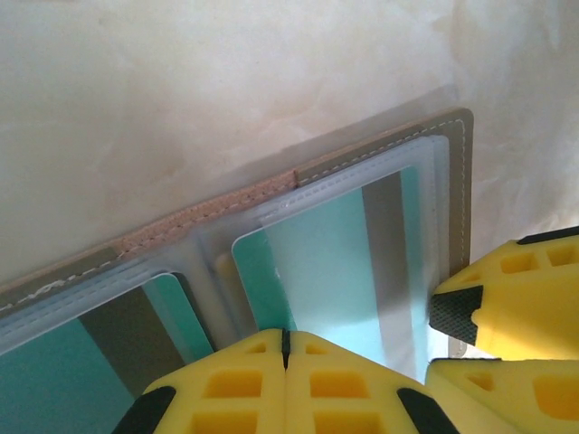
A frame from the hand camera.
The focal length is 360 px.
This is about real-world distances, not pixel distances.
<question>How much distance lies between point (486, 297) and point (355, 303), point to point? Tell me briefly.</question>
<answer>Estimated: 1.6 inches.</answer>
<question>Looking at this photo, is point (53, 327) or point (362, 335) farther from where the picture was taken? Answer in a sentence.</question>
<answer>Point (362, 335) is deeper.</answer>
<question>Point (135, 50) is how far from the camera? Tell me briefly.</question>
<answer>About 2.6 inches.</answer>
<question>Distance of point (445, 324) from the lens? Answer in a sentence.</question>
<answer>I'd estimate 4.7 inches.</answer>
<question>Can you tell me which is farther away, point (160, 117) or point (486, 297)? Answer in a sentence.</question>
<answer>Point (486, 297) is deeper.</answer>
<question>Find the depth of point (355, 303). Answer in a sentence.</question>
<answer>That's 4.3 inches.</answer>
<question>Distance between point (53, 327) and point (362, 335) please
Tell me briefly.</question>
<answer>Around 3.3 inches, point to point.</answer>
<question>Checking: how far is point (135, 50) from point (445, 324)? Tell me briefly.</question>
<answer>Best guess: 4.7 inches.</answer>
